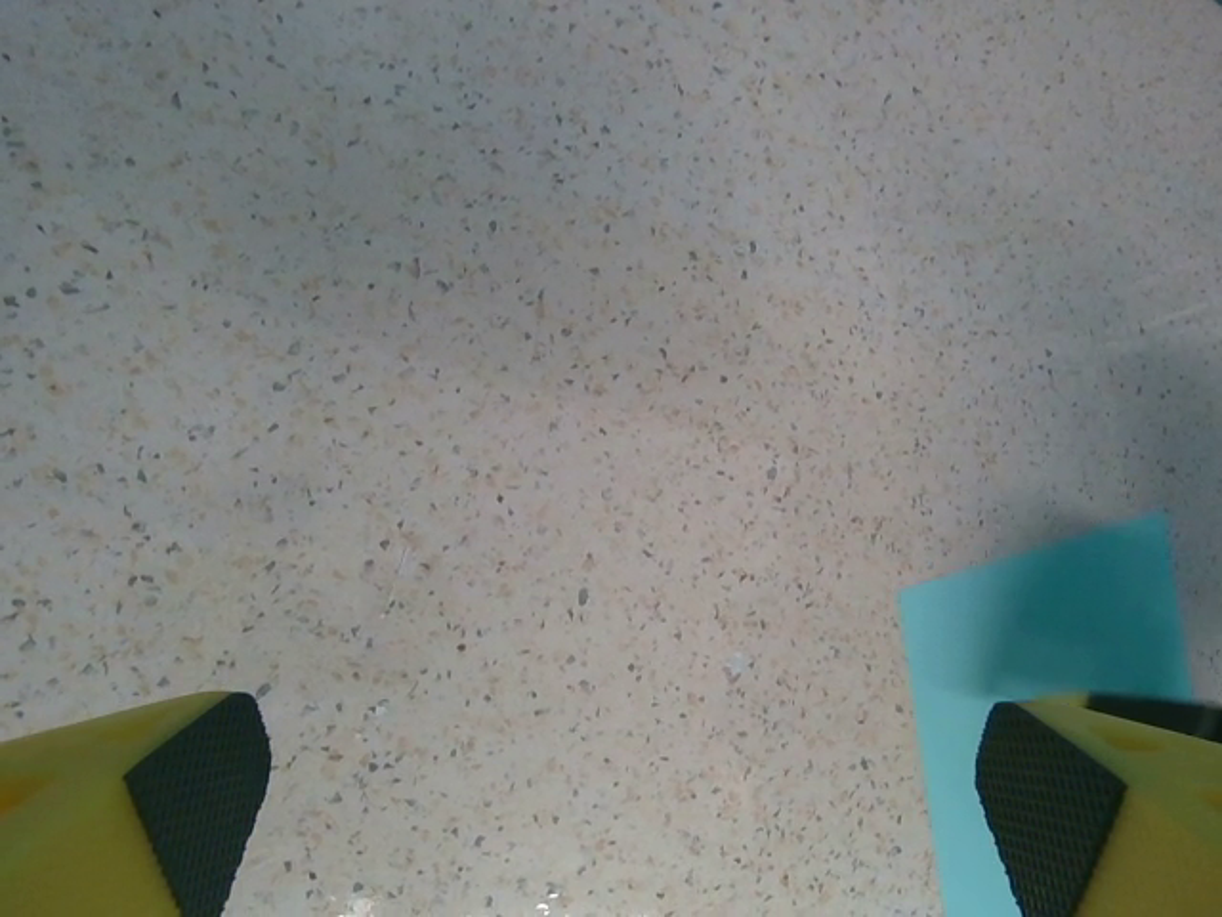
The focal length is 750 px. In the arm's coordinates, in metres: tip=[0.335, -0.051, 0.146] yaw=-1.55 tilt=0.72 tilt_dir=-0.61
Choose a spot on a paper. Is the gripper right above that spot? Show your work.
Paper: at (1075, 616)
Where the gripper would land: (406, 614)
Error right in the picture ≈ 0.305 m
Error up in the picture ≈ -0.015 m
Picture right, in the arm's axes = (cos(yaw), sin(yaw)) = (cos(-1.55), sin(-1.55)) = (0.021, -1.000)
Picture up, in the arm's axes = (-sin(yaw), cos(yaw)) = (1.000, 0.021)
Move = error right * picture right + error up * picture up = 0.305 * (0.021, -1.000) + (-0.015) * (1.000, 0.021) = (-0.009, -0.305) m
Target = tip + move = (0.335, -0.051) + (-0.009, -0.305) = (0.326, -0.356) m
Distance to move = sqrt((-0.009)^2 + (-0.305)^2) = 0.305 m
Lined up (within 0.02 m)? 0.305 >= 0.02, so no
